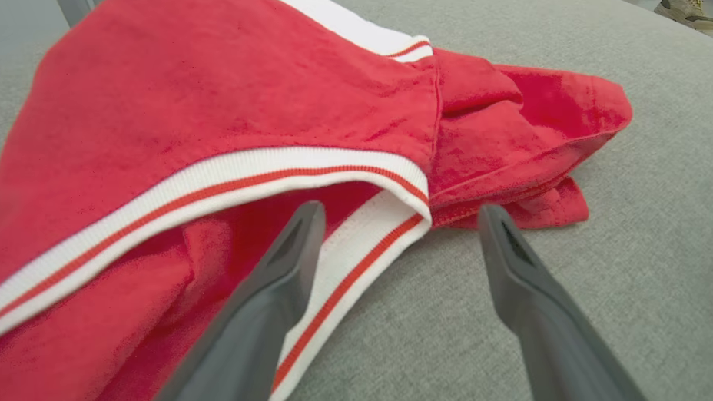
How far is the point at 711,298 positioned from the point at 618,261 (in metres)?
0.048

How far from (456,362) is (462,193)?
6.3 cm

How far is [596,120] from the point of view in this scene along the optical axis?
17.1 centimetres

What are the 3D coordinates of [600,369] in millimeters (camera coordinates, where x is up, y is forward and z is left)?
(-28, 58, -40)

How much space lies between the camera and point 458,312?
0.476 feet

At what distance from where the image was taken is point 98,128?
12.2 cm

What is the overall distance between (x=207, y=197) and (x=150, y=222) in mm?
16

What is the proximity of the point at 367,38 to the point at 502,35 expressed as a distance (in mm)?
199

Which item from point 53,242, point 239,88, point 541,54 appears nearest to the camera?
point 53,242

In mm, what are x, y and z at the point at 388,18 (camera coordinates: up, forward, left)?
(160, 326, -28)

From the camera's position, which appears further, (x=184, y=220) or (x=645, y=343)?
(x=645, y=343)

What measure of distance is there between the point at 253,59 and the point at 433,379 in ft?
0.435

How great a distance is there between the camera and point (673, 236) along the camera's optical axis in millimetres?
180

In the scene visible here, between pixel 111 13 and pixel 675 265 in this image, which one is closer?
pixel 111 13

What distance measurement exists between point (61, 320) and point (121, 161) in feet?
0.152

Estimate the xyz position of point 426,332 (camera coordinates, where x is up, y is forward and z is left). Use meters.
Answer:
(-0.050, 0.139, -0.026)

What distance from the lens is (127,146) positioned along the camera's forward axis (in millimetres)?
119

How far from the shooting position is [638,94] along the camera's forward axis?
10.48 inches

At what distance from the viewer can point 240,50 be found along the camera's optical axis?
14.0 centimetres

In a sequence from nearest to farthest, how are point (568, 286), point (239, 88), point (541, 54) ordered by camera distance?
point (239, 88)
point (568, 286)
point (541, 54)

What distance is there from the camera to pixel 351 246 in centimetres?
13.3

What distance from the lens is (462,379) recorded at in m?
0.130

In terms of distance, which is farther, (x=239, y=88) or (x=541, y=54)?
(x=541, y=54)
